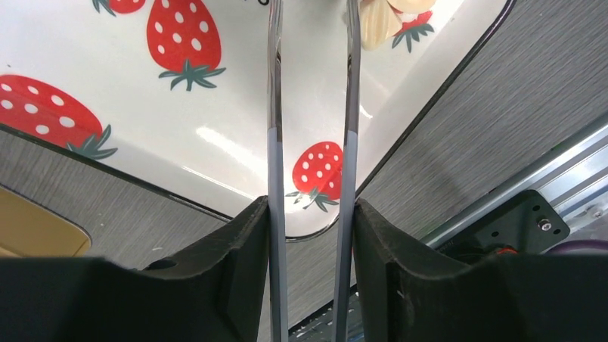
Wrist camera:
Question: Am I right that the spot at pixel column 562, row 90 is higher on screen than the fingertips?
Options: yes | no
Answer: yes

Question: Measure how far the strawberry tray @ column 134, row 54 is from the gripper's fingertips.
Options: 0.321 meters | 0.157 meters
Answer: 0.157 meters

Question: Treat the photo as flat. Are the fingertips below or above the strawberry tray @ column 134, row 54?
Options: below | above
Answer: below

